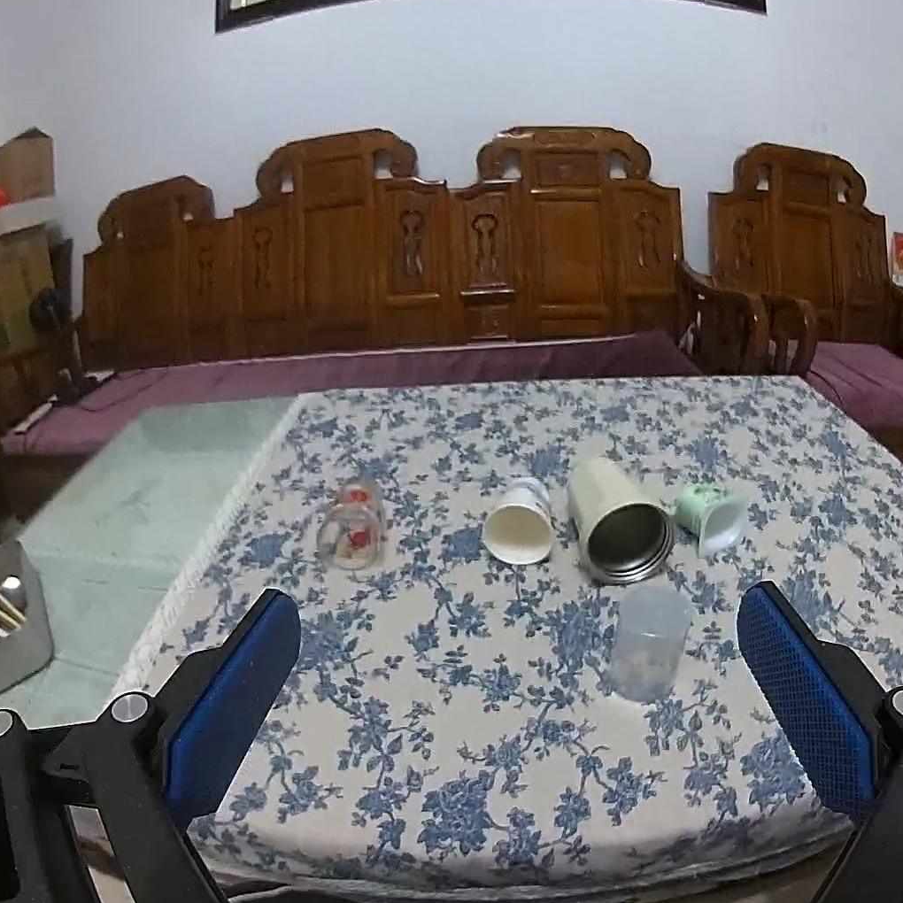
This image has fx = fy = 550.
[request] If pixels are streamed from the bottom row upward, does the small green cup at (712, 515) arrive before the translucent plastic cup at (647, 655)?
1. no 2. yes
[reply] 1. no
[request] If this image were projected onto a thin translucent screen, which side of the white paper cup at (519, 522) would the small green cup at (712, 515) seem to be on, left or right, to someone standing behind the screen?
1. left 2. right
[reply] 1. left
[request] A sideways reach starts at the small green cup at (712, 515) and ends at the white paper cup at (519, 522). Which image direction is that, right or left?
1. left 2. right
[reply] 1. left
